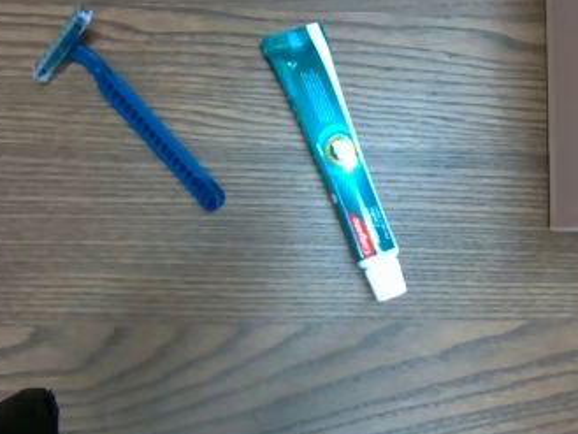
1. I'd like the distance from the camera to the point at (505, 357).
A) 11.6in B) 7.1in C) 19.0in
A) 11.6in
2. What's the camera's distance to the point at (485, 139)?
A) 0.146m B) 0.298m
B) 0.298m
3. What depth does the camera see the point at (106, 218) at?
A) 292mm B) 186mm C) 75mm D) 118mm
A) 292mm
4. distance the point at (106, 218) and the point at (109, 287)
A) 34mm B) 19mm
A) 34mm
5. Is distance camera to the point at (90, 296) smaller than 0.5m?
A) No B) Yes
B) Yes
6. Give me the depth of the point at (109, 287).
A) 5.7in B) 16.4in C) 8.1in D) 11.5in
D) 11.5in
